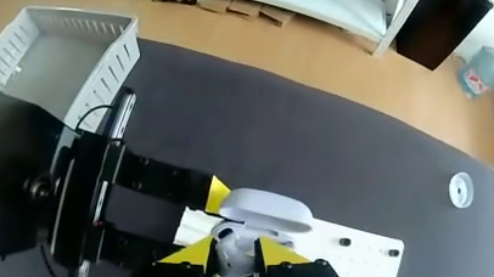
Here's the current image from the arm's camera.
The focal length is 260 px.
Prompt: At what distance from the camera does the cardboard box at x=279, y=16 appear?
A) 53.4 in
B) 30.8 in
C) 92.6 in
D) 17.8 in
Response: A) 53.4 in

